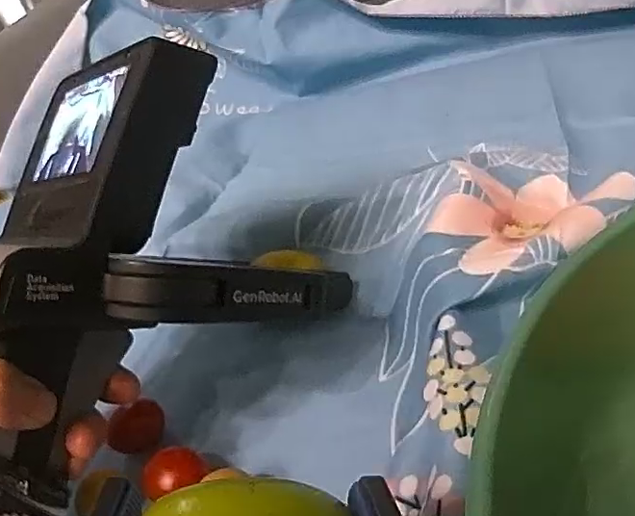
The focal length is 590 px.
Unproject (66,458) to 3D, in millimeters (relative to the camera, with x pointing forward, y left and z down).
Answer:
(193, 91, 72)

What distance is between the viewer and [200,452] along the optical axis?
0.246 meters

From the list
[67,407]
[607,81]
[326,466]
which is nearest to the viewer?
[67,407]

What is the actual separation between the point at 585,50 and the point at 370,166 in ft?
0.725

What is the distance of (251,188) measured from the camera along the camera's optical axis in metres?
0.413

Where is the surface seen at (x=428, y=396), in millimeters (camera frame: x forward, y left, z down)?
(192, -38, 45)

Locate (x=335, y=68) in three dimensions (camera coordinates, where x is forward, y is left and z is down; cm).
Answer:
(53.5, -1.9, -17.7)

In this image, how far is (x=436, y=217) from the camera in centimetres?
27.2

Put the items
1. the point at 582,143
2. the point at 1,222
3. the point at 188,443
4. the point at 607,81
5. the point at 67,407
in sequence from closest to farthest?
the point at 67,407 → the point at 188,443 → the point at 582,143 → the point at 607,81 → the point at 1,222

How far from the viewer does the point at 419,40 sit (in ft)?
1.692

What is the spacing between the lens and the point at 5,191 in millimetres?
692

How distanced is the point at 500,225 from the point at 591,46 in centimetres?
27.0

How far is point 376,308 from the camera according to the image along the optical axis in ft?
0.913

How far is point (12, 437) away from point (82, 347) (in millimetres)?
40

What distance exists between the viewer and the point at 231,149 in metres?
0.479

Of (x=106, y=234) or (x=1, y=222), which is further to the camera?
(x=1, y=222)

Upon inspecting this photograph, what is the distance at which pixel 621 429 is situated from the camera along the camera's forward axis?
169 mm

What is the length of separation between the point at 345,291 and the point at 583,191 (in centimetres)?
13.6

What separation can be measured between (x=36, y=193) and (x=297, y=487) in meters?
0.155

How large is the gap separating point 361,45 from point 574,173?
286mm

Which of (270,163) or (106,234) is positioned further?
(270,163)

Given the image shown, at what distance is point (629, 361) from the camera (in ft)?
0.553

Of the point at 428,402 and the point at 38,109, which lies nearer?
the point at 428,402
